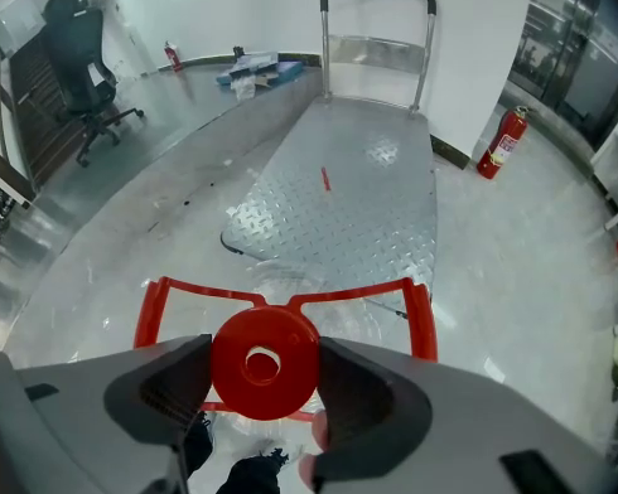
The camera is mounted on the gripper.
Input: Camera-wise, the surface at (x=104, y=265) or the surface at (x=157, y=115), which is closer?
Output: The surface at (x=104, y=265).
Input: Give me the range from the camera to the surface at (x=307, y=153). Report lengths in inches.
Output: 28.0 in.
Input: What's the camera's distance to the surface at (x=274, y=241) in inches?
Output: 21.2 in.
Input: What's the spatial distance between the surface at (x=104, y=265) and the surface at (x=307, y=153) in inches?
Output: 45.6 in.
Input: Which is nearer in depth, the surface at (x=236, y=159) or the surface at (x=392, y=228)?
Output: The surface at (x=392, y=228).
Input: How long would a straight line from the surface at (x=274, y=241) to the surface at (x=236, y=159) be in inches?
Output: 28.4 in.
